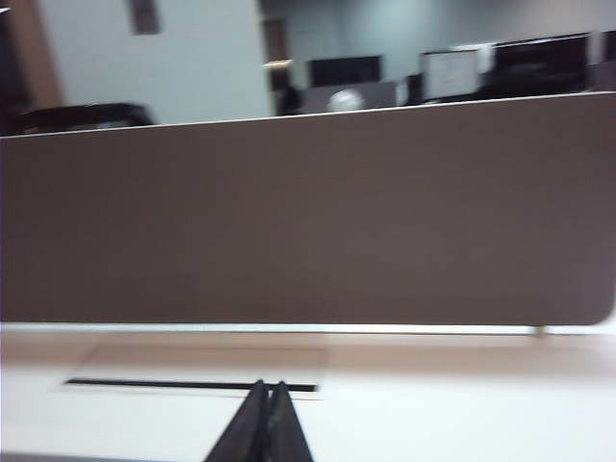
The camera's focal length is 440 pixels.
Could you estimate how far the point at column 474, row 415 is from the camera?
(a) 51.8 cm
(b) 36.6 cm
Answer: a
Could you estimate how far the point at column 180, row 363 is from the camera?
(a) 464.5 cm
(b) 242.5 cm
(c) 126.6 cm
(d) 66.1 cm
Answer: d
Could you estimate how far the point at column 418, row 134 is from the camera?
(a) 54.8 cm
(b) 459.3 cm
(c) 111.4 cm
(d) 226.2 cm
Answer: a
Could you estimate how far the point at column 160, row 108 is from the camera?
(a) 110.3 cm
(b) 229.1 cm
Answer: b
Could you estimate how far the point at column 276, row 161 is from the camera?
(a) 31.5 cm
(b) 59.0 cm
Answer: b
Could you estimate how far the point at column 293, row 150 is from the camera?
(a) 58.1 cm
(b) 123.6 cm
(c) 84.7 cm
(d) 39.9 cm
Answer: a
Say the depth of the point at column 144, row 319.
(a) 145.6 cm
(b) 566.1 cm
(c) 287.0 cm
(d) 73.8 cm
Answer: d
